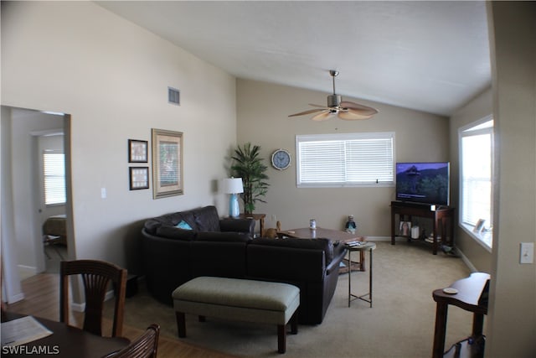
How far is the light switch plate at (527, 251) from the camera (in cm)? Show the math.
Edges: (527, 242), (526, 264)
True span ≈ 11.1 cm
Apparent span = √((527 - 526)² + (264 - 242)²) = 22 px
Focal length ≈ 310 px
Depth = focal length · true span / apparent span = 310 · 11.1 / 22 = 156.4 cm
